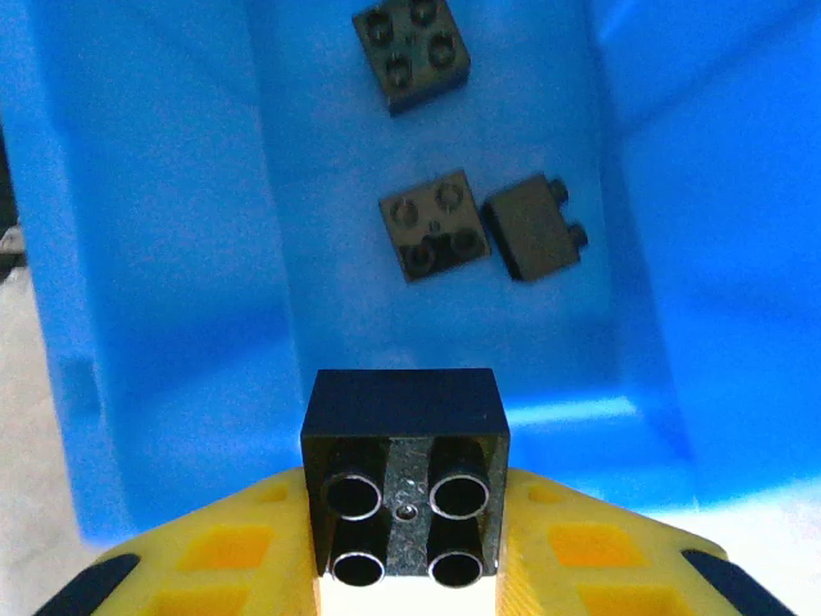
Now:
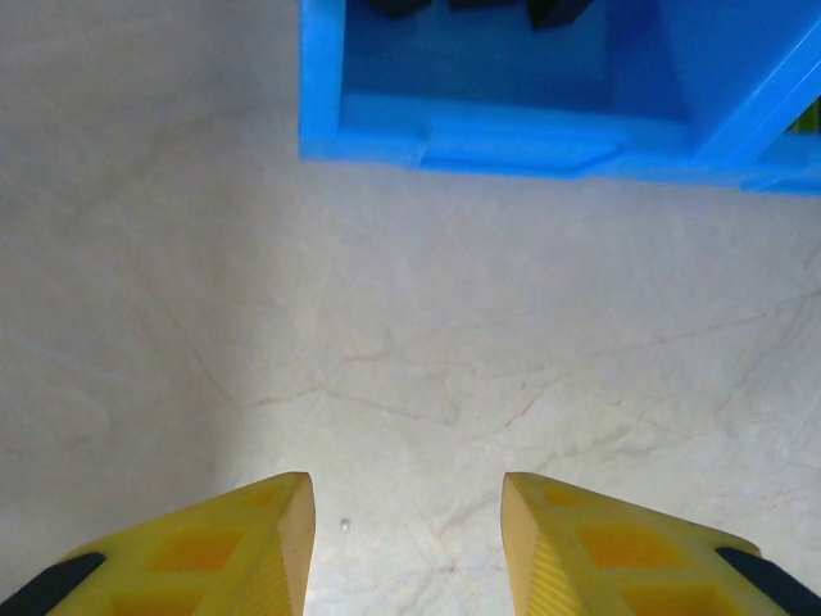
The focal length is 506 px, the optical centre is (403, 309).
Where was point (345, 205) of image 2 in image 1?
hidden
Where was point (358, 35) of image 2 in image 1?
[318, 332]
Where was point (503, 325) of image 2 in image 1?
hidden
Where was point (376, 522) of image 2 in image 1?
out of view
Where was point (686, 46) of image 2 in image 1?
[680, 362]
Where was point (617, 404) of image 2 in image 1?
out of view
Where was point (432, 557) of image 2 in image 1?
out of view
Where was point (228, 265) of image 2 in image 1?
hidden
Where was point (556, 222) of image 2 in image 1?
hidden
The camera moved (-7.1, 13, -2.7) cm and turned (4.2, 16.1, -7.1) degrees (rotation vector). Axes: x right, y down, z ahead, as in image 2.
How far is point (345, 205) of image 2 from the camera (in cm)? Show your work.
Same point in image 1: hidden, so can't triangulate
Estimated depth ≈ 21.2 cm
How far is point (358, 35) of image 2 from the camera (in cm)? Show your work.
Same point in image 1: (318, 332)
Lens distortion: small
Without the rotation = (318, 332) rotated by (-4.2, -16.1, 7.1) degrees = (155, 352)
Parallax in y = 352 − 35 = 317 px
Pixels from centre = 352 − 309 = 43 px
Depth = (focal length × move down − pixels from centre × move ahead) / parallax = (506 × 13 − 43 × (-2.7)) / 317 = (6578 − (-116.1)) / 317 = 6694.1 / 317 = 21.1 cm
